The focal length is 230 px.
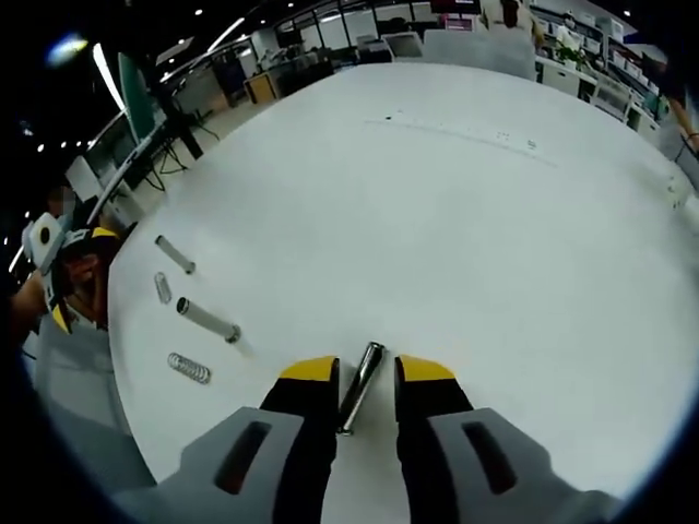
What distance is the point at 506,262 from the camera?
14.8 centimetres

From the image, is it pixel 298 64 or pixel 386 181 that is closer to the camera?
pixel 386 181

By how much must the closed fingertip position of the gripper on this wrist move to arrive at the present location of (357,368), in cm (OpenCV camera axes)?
(-0.5, 0.7, 0.5)

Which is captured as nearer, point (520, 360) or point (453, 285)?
point (520, 360)

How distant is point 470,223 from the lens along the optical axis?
176 millimetres

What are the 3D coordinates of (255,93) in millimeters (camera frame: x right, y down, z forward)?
(-2170, -3418, 3574)

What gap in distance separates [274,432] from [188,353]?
0.177m

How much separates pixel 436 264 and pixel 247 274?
6.40 inches

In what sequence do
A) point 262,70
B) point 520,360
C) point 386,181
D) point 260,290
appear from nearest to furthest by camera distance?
point 520,360 → point 260,290 → point 386,181 → point 262,70

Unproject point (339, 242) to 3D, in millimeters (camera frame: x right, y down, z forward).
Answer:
(-17, -12, 193)

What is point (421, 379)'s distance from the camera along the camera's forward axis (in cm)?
8.3

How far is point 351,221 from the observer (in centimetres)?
20.4

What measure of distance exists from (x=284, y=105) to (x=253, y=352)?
671 millimetres

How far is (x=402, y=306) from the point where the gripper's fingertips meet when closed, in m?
0.045

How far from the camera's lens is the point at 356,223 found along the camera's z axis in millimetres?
201

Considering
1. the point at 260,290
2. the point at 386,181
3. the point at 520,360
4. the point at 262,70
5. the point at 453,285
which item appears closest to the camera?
the point at 520,360

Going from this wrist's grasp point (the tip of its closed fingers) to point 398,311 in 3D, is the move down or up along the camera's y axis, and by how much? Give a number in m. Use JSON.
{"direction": "up", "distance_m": 0.026}

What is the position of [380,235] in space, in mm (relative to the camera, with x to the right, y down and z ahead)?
(18, -18, 188)

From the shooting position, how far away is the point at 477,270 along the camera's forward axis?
0.151 meters

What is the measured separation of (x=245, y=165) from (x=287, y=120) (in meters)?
0.180

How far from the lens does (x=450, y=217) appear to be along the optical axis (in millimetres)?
183

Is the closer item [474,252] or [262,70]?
[474,252]

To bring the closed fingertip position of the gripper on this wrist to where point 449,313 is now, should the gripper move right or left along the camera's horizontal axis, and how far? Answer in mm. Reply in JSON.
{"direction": "right", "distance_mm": 54}

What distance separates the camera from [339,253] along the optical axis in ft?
0.610

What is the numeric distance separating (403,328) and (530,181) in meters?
0.207

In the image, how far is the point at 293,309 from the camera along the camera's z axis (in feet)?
0.541

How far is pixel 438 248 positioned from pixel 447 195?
6.2cm
